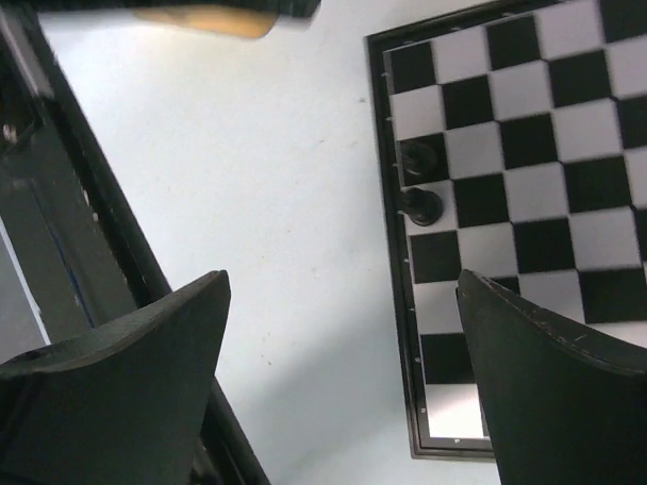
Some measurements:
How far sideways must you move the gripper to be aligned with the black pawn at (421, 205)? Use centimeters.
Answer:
5.3 cm right
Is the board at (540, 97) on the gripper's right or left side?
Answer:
right
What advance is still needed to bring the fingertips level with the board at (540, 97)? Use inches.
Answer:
6.4 in
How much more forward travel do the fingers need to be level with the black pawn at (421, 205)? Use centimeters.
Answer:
11.0 cm
